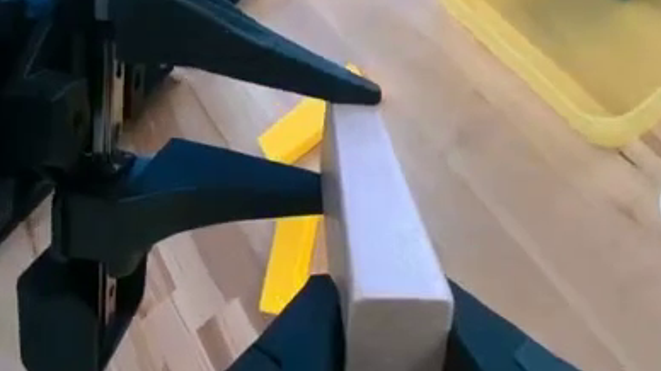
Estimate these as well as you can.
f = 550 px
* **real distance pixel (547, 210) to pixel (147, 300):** 12.2 in
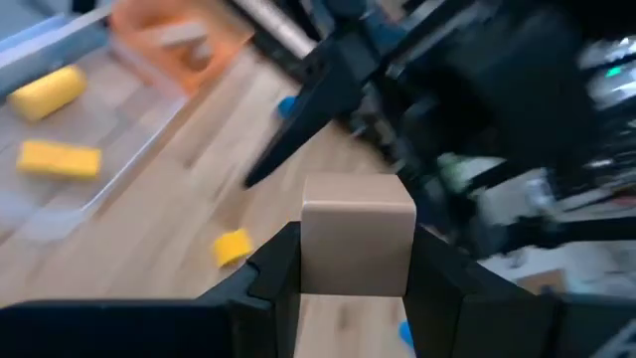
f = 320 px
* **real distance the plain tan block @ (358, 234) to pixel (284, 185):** 17.0 in
